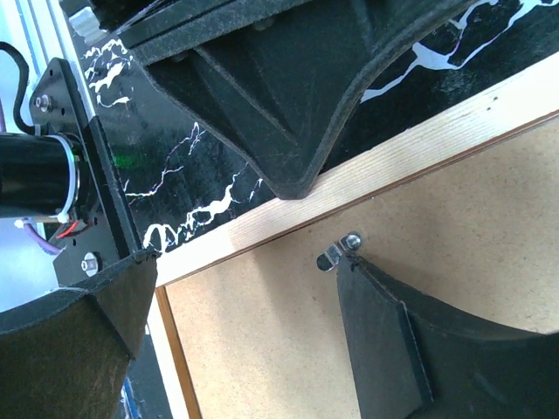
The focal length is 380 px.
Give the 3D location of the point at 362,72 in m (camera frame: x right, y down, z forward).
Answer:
(0.019, -0.032, 0.088)

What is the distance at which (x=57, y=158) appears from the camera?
26.7 cm

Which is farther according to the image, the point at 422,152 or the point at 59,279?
the point at 59,279

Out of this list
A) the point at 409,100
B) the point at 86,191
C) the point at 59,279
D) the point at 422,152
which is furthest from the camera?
the point at 59,279

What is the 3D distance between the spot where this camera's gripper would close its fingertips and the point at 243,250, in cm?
3.4

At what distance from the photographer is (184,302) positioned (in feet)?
0.69

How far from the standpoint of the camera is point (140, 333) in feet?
0.42

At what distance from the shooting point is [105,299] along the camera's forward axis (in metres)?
0.10

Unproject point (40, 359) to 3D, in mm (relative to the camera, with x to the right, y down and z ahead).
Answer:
(-46, 29, 69)

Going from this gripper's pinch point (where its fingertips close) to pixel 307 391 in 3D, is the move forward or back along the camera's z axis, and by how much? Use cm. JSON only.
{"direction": "forward", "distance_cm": 1.9}

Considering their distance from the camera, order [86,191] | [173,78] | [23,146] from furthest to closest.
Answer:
[86,191] > [23,146] > [173,78]

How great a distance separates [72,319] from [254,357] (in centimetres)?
11.9

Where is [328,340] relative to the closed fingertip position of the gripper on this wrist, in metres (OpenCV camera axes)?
(0.035, 0.037, 0.013)

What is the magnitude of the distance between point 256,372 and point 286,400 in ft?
0.06

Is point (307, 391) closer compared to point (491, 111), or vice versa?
point (491, 111)

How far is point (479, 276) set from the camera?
0.418 ft

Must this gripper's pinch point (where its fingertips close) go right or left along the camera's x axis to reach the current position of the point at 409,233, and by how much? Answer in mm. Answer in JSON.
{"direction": "right", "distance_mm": 61}

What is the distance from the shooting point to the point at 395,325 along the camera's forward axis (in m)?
0.09

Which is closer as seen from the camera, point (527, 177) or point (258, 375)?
point (527, 177)

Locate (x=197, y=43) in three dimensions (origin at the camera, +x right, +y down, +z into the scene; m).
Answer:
(-0.019, -0.039, 0.088)

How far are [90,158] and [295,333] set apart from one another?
0.21 m

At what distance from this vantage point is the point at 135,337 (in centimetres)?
12.3

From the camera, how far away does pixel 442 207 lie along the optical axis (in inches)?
5.25

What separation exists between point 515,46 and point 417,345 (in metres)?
0.11

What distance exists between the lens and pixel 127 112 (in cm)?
25.7

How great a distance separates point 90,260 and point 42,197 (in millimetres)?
59

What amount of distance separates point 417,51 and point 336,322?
112 mm
